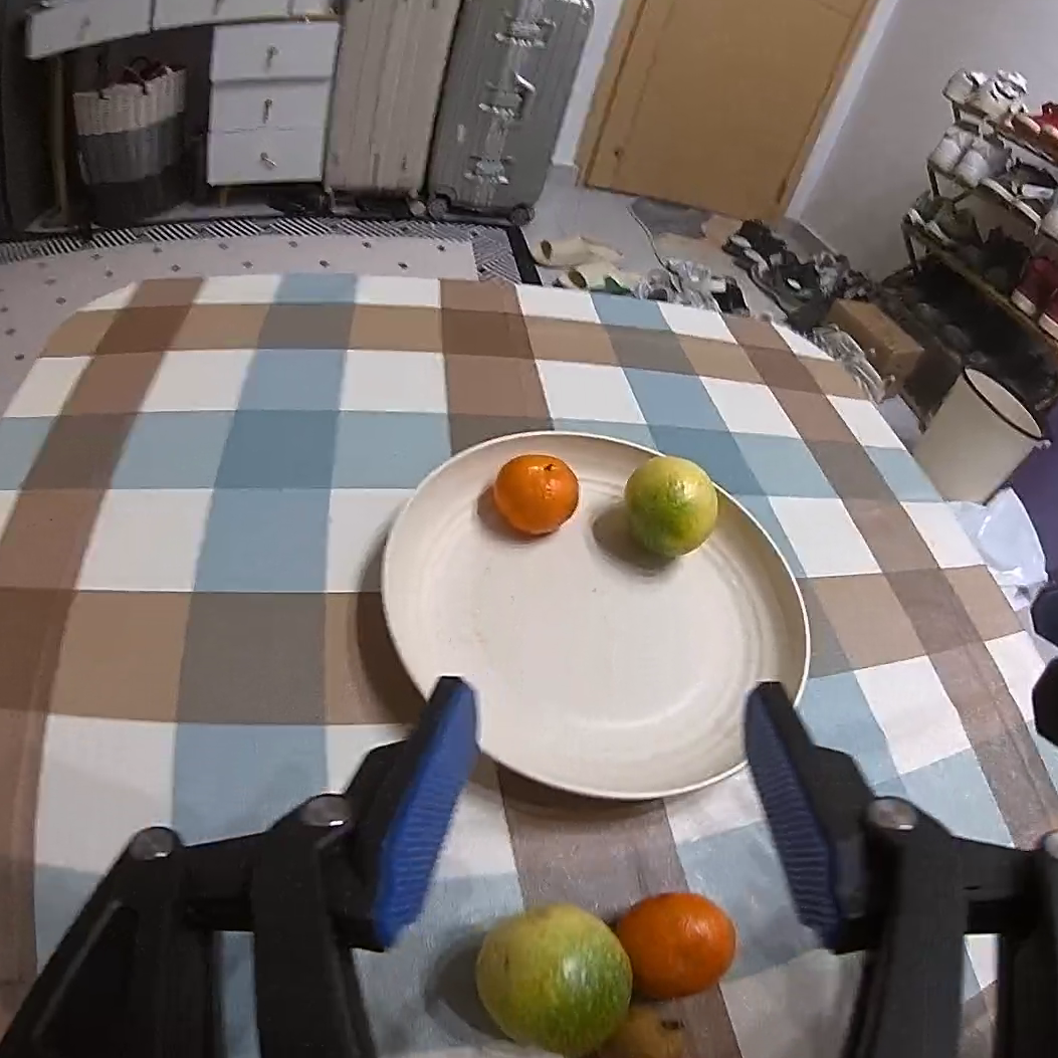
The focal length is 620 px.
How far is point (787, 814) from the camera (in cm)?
9.3
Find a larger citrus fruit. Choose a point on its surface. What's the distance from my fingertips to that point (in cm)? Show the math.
Where the fingertips would meet: at (609, 693), depth: about 13.1 cm
Larger citrus fruit: at (670, 506), depth: about 34.0 cm
Forward = object depth - fingertip depth = 34.0 - 13.1 = 20.9 cm
Right of the fingertips: about 3.3 cm
Down from the fingertips: about -4.9 cm
Distance = sqrt(forward^2 + right^2 + down^2) = sqrt(20.9^2 + 3.3^2 + (-4.9)^2) = 21.7 cm
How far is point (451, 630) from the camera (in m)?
0.299
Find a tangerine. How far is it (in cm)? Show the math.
Pixel: (535, 493)
Edge pixels: (497, 518), (572, 470)
Size in pixels = sqrt((572 - 497)^2 + (518 - 470)^2) = 89 px
Real size: about 4.9 cm
Distance = focal length * real size / size in pixels = 620 * 4.9 / 89 = 34.1 cm
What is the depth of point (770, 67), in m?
2.320
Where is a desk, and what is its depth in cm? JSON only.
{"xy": [126, 547], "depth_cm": 26.7}
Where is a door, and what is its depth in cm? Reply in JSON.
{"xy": [749, 54], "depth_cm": 225.0}
